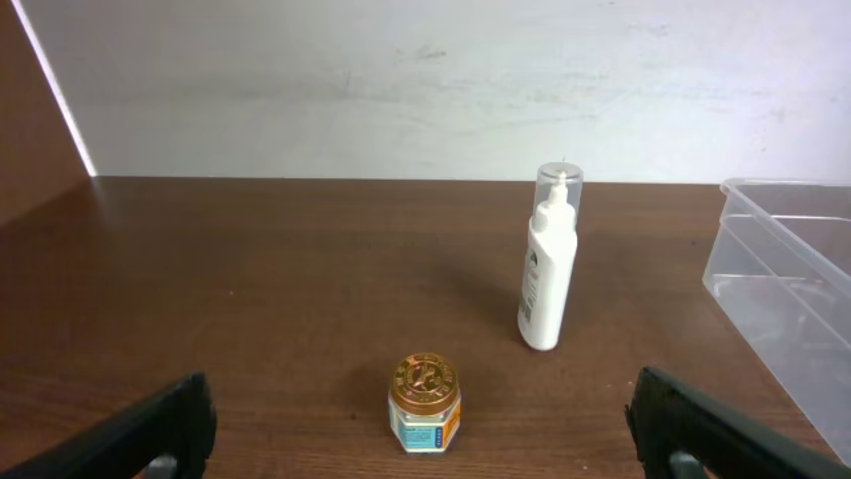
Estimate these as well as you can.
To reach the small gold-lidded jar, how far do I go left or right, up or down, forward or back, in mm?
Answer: 3 mm to the left, 119 mm down, 112 mm forward.
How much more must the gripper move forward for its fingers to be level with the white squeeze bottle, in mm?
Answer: 192 mm.
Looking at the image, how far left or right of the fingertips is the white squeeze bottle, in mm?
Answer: 84 mm to the right.
